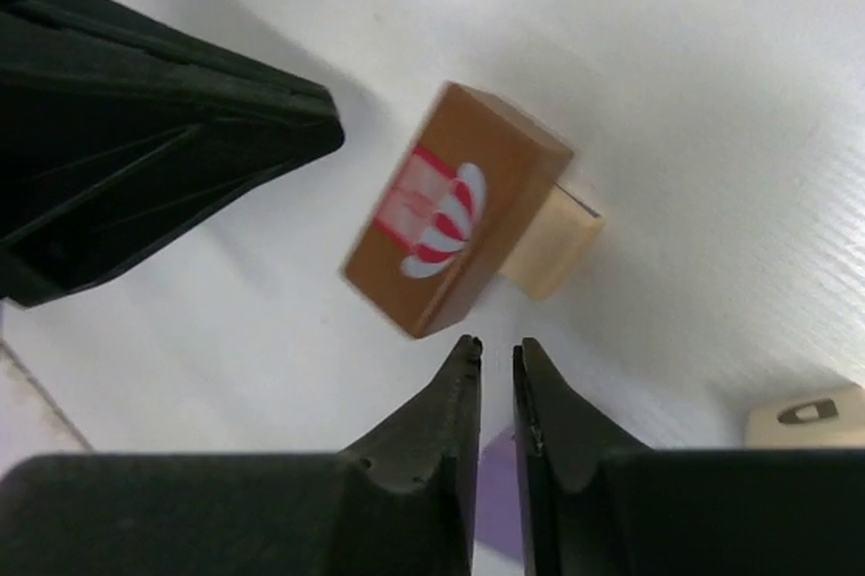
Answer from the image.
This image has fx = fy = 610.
Should I advise someone starting from the brown block seen at <481, 169> to search to the right in the image for the pale tan block seen at <839, 417>?
A. yes B. no
A.
From the camera's view, which of the two is not the rightmost: the brown block seen at <481, 169> or the pale tan block seen at <839, 417>?
A. the pale tan block B. the brown block
B.
Using screen coordinates where y increases downward, is the dy needed to move a cursor from the pale tan block seen at <839, 417> to the brown block seen at <481, 169> positive or negative?
A. negative B. positive
A.
